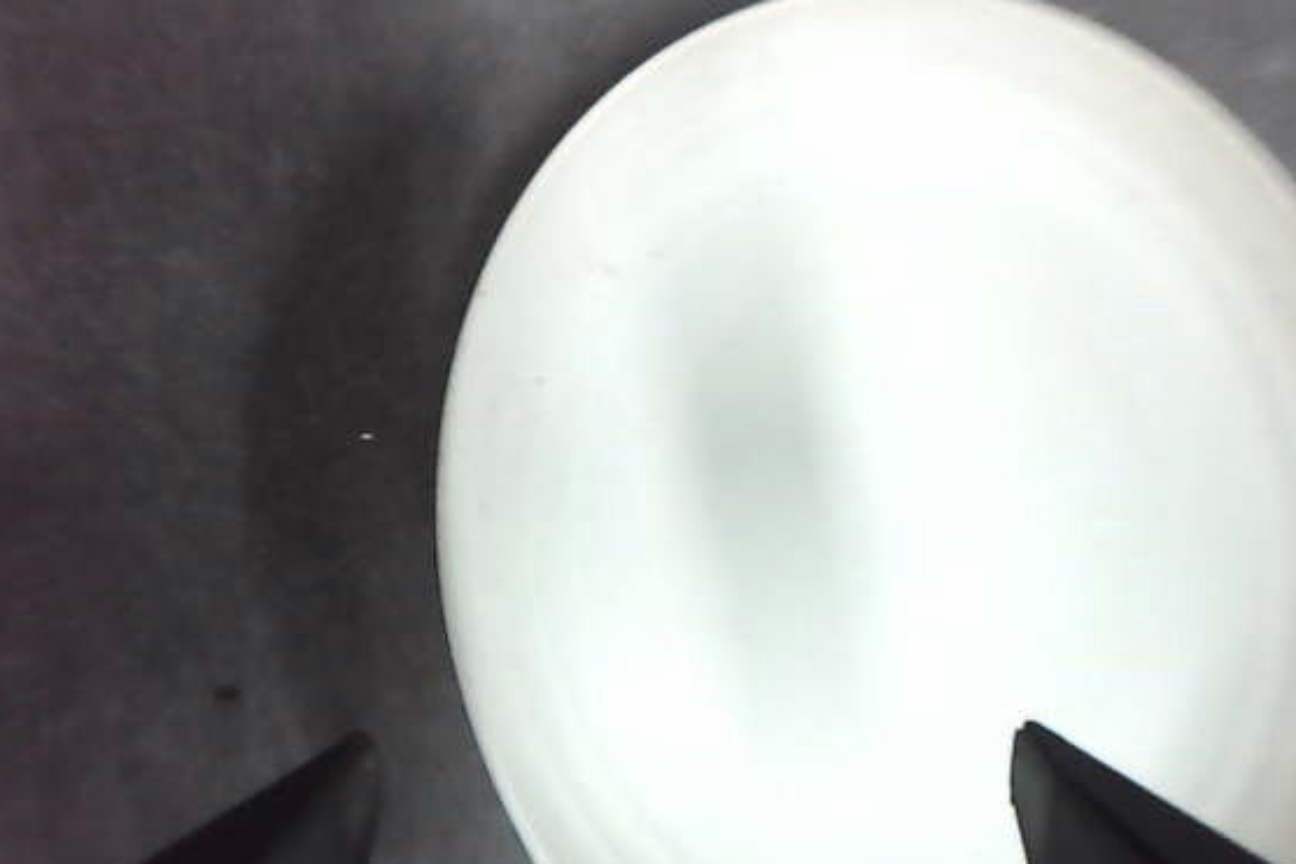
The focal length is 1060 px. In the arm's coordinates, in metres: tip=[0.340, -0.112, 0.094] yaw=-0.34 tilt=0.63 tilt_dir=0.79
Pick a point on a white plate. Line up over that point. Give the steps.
White plate: at (924, 392)
Spot straight below the gripper: (602, 747)
Gap right in the picture: about 0.069 m
Gap up in the picture: about 0.070 m
Picture right, in the arm's axes = (cos(yaw), sin(yaw)) = (cos(-0.34), sin(-0.34)) = (0.943, -0.333)
Picture up, in the arm's axes = (-sin(yaw), cos(yaw)) = (0.333, 0.943)
Move = gap right * picture right + gap up * picture up = 0.069 * (0.943, -0.333) + 0.070 * (0.333, 0.943) = (0.088, 0.043) m
New position = tip + move = (0.340, -0.112) + (0.088, 0.043) = (0.428, -0.069) m
Length of the move = sqrt(0.088^2 + 0.043^2) = 0.098 m
Lined up before moving (within 0.02 m)? 0.098 >= 0.02, so no
